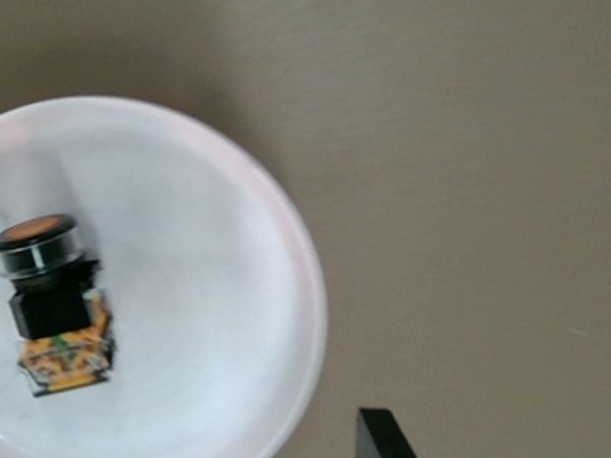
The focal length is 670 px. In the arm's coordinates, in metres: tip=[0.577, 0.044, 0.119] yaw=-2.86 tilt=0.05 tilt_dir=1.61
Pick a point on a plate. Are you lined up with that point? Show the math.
Plate: pixel (190, 264)
Where the gripper would land: (186, 274)
Gap right in the picture ≈ 0.001 m
Gap up in the picture ≈ 0.005 m
Picture right, in the arm's axes = (cos(yaw), sin(yaw)) = (cos(-2.86), sin(-2.86)) = (-0.961, -0.278)
Picture up, in the arm's axes = (-sin(yaw), cos(yaw)) = (0.278, -0.961)
Move = gap right · picture right + gap up · picture up = 0.001 · (-0.961, -0.278) + 0.005 · (0.278, -0.961) = (0.000, -0.005) m
Goal = tip + move = (0.577, 0.044) + (0.000, -0.005) = (0.577, 0.039) m
Distance to move = √(0.000² + (-0.005)²) = 0.005 m
Lined up (within 0.02 m)? 0.005 < 0.02, so yes
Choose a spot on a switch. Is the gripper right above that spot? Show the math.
Switch: pixel (49, 300)
Where the gripper would land: (186, 274)
Gap right in the picture ≈ -0.051 m
Gap up in the picture ≈ -0.001 m
Picture right, in the arm's axes = (cos(yaw), sin(yaw)) = (cos(-2.86), sin(-2.86)) = (-0.961, -0.278)
Picture up, in the arm's axes = (-sin(yaw), cos(yaw)) = (0.278, -0.961)
Move = gap right · picture right + gap up · picture up = -0.051 · (-0.961, -0.278) + (-0.001) · (0.278, -0.961) = (0.049, 0.015) m
Goal = tip + move = (0.577, 0.044) + (0.049, 0.015) = (0.626, 0.059) m
Distance to move = √(0.049² + 0.015²) = 0.051 m
Lined up (within 0.02 m)? 0.051 ≥ 0.02, so no
